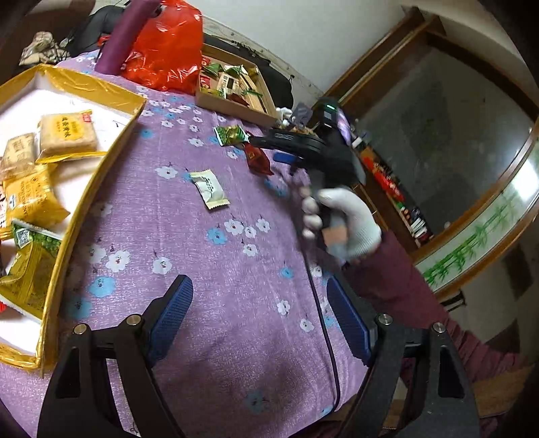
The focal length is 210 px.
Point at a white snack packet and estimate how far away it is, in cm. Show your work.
Pixel: (210, 189)
Endpoints: (199, 194), (219, 183)
Apparent span = √((219 - 199)² + (194 - 183)²) = 23 px
Physical span ≈ 2.7 cm
Distance from the camera = focal length × physical span / apparent span = 210 × 2.7 / 23 = 24.7 cm
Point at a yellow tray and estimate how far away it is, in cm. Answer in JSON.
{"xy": [101, 168], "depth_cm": 13.4}
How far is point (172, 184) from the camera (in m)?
0.226
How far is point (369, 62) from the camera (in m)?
1.204
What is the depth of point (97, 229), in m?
0.137
